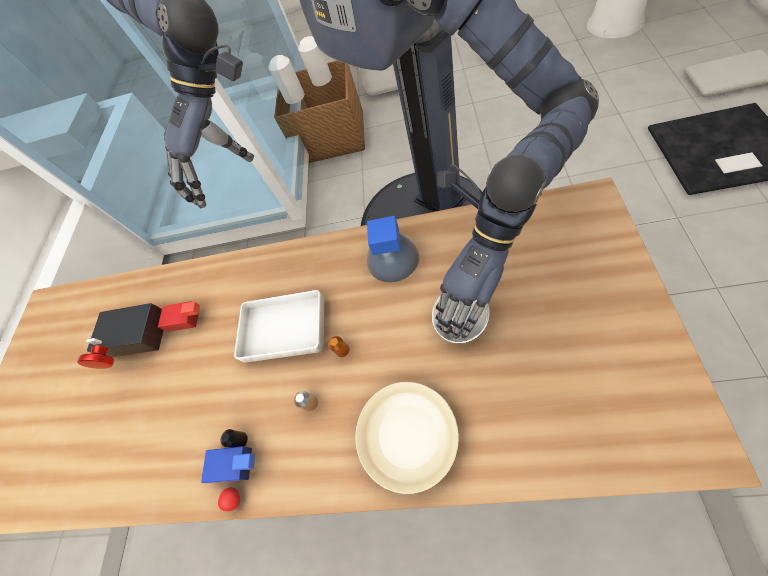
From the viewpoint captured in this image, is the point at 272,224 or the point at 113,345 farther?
the point at 272,224

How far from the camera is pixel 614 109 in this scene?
6.076ft

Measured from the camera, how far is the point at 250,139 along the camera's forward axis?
137.4 centimetres

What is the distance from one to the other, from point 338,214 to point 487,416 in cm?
153.8

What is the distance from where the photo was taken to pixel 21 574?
1450mm

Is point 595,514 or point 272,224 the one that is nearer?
point 595,514

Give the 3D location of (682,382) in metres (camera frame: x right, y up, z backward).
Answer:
(0.439, -0.139, -0.542)

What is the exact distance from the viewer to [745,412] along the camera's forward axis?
1.17m

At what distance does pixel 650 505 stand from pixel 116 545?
6.027ft

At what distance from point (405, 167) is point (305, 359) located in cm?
153.7

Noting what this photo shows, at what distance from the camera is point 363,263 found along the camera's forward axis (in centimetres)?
76.5

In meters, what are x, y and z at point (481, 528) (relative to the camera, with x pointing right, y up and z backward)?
(0.306, -0.754, -1.156)

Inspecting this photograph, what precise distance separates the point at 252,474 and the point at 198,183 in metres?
0.49

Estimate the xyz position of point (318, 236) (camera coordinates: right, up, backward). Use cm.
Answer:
(-14.7, 11.5, -82.6)

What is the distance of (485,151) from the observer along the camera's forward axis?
191.5cm

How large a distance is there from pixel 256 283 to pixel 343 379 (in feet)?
1.00

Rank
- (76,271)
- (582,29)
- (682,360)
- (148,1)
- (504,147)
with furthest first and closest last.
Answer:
(582,29) > (504,147) > (76,271) > (682,360) > (148,1)

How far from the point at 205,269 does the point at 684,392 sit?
93.0 centimetres

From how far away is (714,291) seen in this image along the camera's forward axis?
4.458 ft

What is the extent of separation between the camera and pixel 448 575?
1.12m

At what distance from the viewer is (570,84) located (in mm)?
635

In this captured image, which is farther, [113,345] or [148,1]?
[113,345]

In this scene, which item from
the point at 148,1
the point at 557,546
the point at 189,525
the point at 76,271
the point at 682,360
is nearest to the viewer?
the point at 148,1
